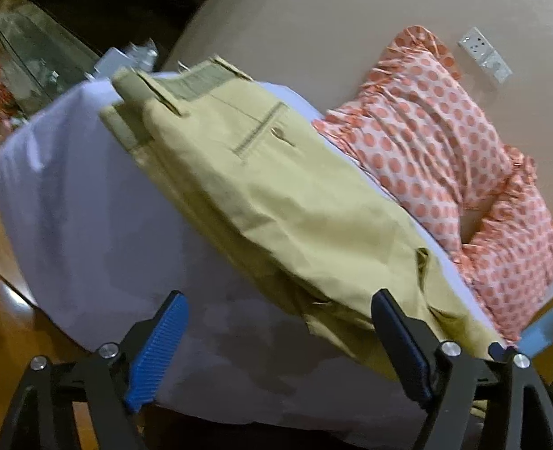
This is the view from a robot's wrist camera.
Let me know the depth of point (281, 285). approximately 15.6 centimetres
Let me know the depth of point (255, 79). approximately 70.4 centimetres
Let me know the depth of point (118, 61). approximately 49.7 centimetres
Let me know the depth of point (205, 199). approximately 14.8 centimetres
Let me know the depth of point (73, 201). approximately 18.7 centimetres
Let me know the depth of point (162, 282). approximately 20.8 centimetres
